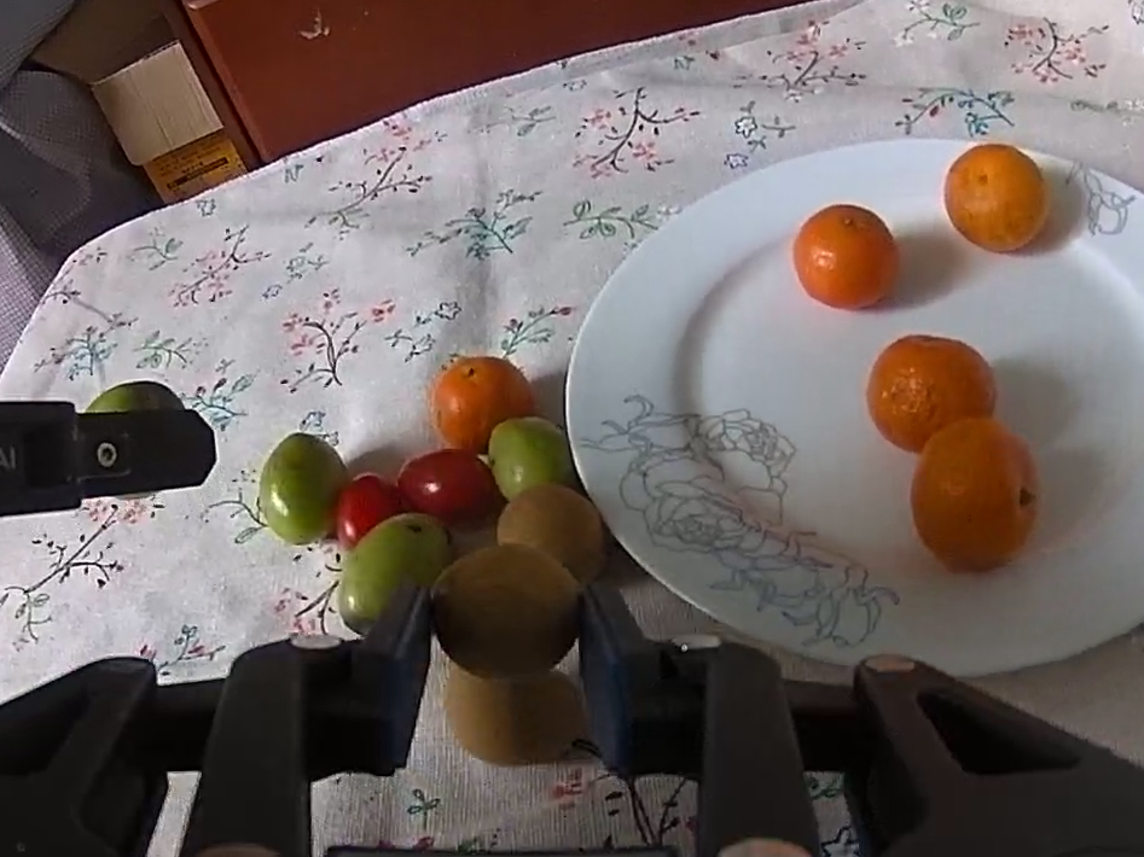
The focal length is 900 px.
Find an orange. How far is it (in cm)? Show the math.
Location: (480, 402)
Opposite edges: (433, 428), (519, 369)
Size in pixels = sqrt((519 - 433)**2 + (428 - 369)**2) = 104 px
Real size ~ 3.1 cm
Depth = focal length * real size / size in pixels = 900 * 3.1 / 104 = 26.8 cm
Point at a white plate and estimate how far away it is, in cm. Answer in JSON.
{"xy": [1115, 354], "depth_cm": 21.0}
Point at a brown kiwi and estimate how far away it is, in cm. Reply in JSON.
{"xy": [507, 610], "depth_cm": 13.2}
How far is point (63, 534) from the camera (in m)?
0.31
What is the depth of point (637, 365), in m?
0.26
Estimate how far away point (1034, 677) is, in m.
0.17
